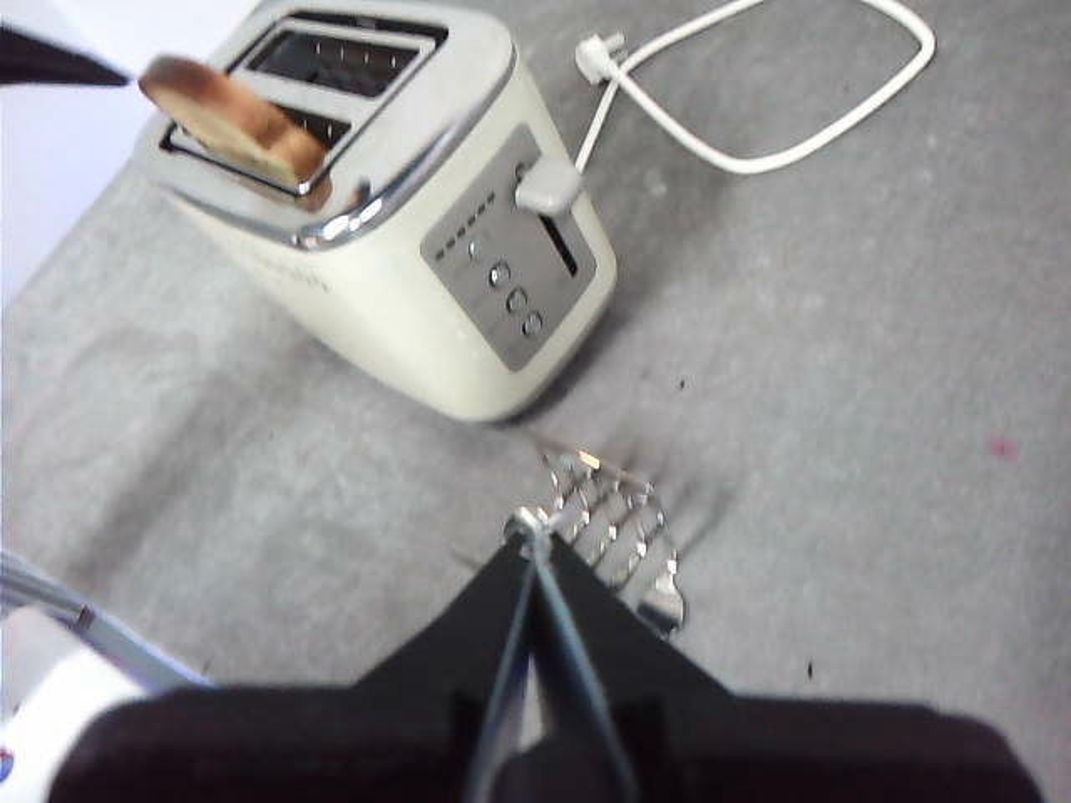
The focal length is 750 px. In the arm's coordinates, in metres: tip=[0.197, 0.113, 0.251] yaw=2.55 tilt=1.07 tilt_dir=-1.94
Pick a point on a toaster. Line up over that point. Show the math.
Toaster: at (440, 251)
Spot straight below the gripper: (765, 795)
Offset right in the image ≈ -0.090 m
Offset up in the image ≈ 0.207 m
Image right, in the arm's axes = (cos(yaw), sin(yaw)) = (cos(2.55), sin(2.55)) = (-0.830, 0.558)
Image up, in the arm's axes = (-sin(yaw), cos(yaw)) = (-0.558, -0.830)
Move = offset right * image right + offset up * image up = -0.090 * (-0.830, 0.558) + 0.207 * (-0.558, -0.830) = (-0.041, -0.222) m
Target = tip + move = (0.197, 0.113) + (-0.041, -0.222) = (0.156, -0.109) m
Length of the move = sqrt((-0.041)^2 + (-0.222)^2) = 0.226 m
Already lined up (within 0.02 m)? 0.226 >= 0.02, so no
